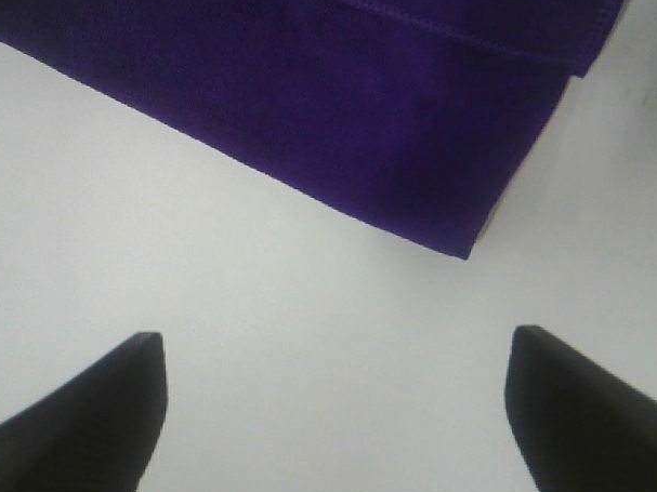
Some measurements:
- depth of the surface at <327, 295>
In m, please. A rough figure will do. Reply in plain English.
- Roughly 0.24 m from the viewpoint.
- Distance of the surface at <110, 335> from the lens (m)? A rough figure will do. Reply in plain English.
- The surface at <110, 335> sits about 0.27 m away.
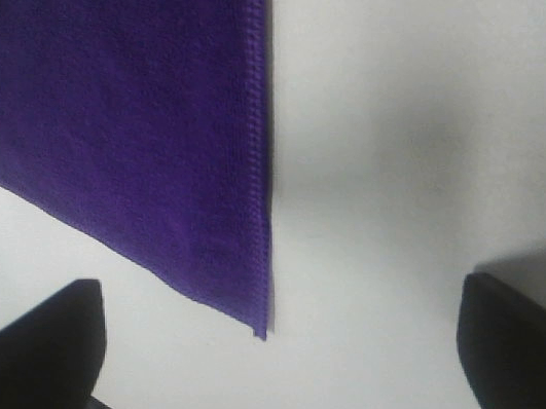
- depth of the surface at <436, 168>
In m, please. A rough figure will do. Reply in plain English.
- Roughly 0.11 m from the viewpoint.
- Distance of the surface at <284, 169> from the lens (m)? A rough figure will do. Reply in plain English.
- The surface at <284, 169> sits about 0.14 m away.
